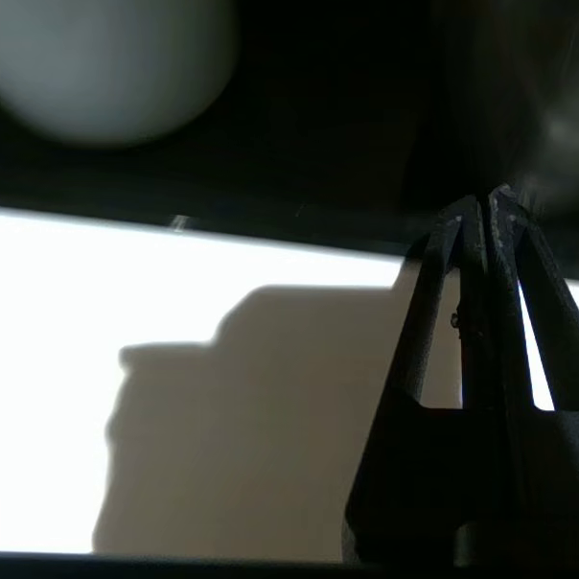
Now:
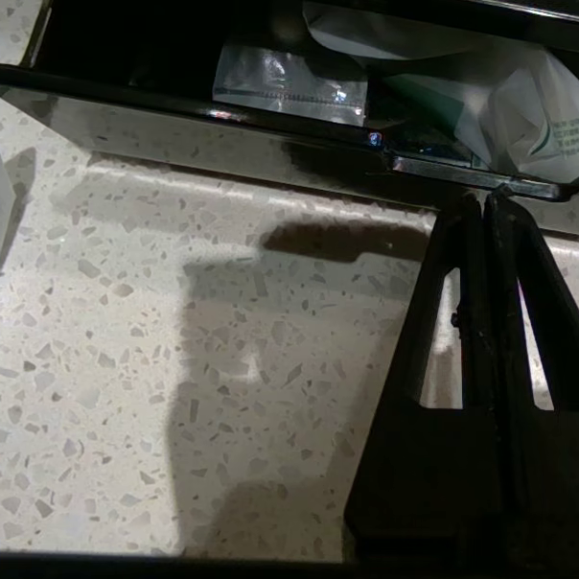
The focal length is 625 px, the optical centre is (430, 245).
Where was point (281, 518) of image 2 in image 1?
out of view
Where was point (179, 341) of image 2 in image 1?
out of view
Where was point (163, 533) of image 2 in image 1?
out of view
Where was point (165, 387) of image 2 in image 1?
out of view
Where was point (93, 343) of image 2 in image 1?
out of view
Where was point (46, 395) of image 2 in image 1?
out of view
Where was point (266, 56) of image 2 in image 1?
out of view
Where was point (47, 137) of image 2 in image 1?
out of view
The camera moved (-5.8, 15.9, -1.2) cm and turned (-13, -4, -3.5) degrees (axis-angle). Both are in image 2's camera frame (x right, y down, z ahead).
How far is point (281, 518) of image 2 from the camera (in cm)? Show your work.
In image 1: out of view, so can't triangulate
Depth by eye ≈ 16.5 cm
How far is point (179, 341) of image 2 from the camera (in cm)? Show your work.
In image 1: out of view, so can't triangulate
Depth by eye ≈ 17.2 cm
